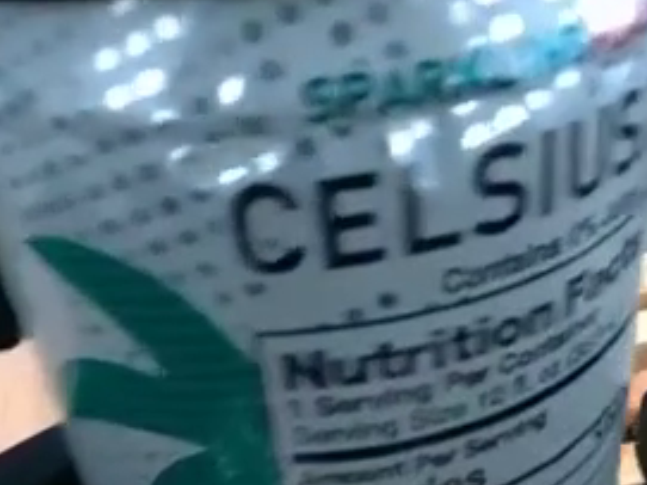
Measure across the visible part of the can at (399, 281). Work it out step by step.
True span: about 5.2 cm
Edge pixels: (8, 281), (636, 281)
Span in the image = 636 - 8 = 628 px
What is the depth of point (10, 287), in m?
0.062
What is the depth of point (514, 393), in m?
0.061
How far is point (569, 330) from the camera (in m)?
0.062
